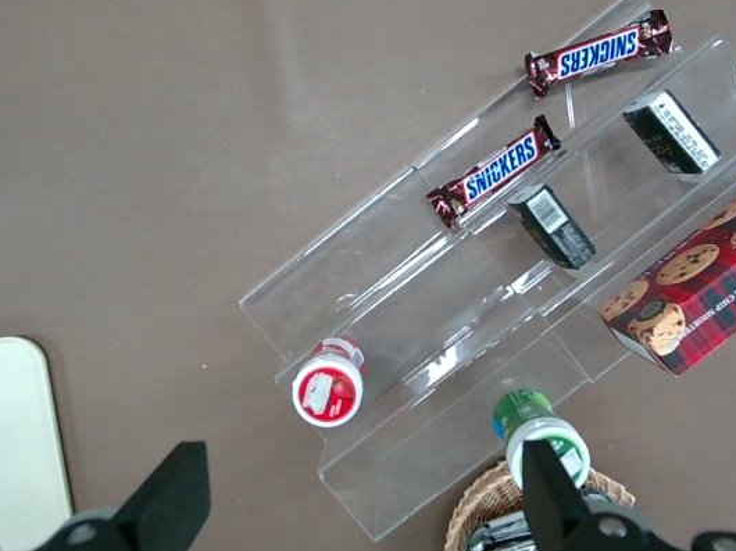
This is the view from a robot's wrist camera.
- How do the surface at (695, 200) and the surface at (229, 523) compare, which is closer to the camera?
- the surface at (695, 200)
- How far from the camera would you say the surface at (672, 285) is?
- about 37.0 centimetres
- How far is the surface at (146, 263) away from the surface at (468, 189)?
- about 34.8 centimetres
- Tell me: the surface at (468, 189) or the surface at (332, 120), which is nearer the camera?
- the surface at (468, 189)
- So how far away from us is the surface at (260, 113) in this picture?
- about 57.7 centimetres
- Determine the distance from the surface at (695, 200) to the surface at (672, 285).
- about 19.4 centimetres
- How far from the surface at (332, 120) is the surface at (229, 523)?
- about 46.0 centimetres
